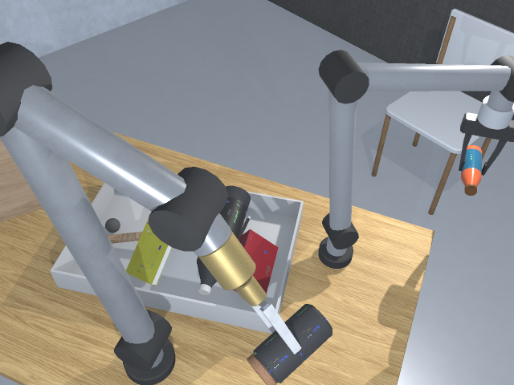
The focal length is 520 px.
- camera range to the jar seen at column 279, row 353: 0.9 metres
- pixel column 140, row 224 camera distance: 1.5 metres
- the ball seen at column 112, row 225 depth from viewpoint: 1.5 metres
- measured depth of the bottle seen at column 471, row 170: 1.4 metres
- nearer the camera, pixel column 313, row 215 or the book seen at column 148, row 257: the book seen at column 148, row 257
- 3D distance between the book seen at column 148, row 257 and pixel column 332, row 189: 0.5 metres
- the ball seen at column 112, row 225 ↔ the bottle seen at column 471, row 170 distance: 1.0 metres
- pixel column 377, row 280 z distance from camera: 1.4 metres
